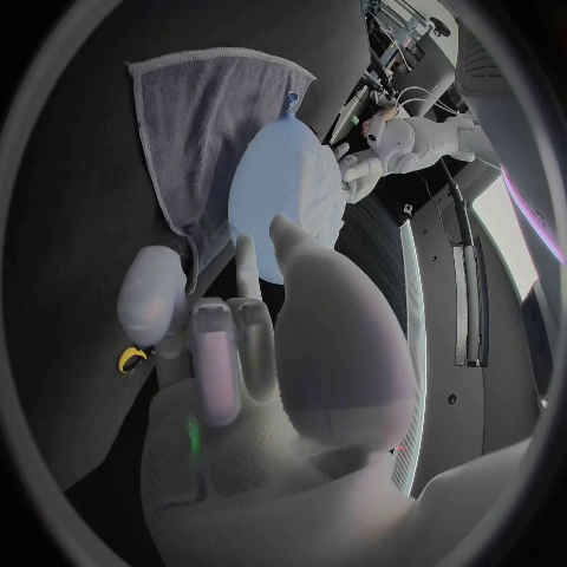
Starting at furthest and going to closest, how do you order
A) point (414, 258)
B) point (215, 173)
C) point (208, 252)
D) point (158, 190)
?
point (414, 258) > point (208, 252) > point (215, 173) > point (158, 190)

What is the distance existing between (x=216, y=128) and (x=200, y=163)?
0.120 feet

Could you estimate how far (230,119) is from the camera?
0.139 metres

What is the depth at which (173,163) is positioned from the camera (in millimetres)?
111

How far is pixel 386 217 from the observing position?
1985 millimetres

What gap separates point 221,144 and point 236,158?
0.156ft

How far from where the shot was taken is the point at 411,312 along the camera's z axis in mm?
1318

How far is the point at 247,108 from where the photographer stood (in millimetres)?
146

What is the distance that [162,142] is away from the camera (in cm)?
8.8

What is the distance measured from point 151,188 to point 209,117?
0.074 metres

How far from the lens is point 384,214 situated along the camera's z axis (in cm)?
199.5

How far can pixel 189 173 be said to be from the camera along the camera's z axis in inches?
5.19

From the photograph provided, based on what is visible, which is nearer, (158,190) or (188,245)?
(158,190)

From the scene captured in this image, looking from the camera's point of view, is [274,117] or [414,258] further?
[414,258]

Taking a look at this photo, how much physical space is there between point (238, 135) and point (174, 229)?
12.3cm

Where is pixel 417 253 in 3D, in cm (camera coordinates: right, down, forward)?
(182.7, -31.4, 162.2)

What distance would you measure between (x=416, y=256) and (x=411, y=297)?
54.2 centimetres

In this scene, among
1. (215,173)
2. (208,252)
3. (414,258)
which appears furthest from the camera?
(414,258)

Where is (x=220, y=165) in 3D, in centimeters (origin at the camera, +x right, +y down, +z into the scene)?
(-7.6, -12.1, 17.6)

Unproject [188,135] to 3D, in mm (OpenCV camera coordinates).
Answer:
(-82, -107, 106)

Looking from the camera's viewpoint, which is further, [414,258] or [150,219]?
[414,258]

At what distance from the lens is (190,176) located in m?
0.134

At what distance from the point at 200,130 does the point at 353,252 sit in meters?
1.354
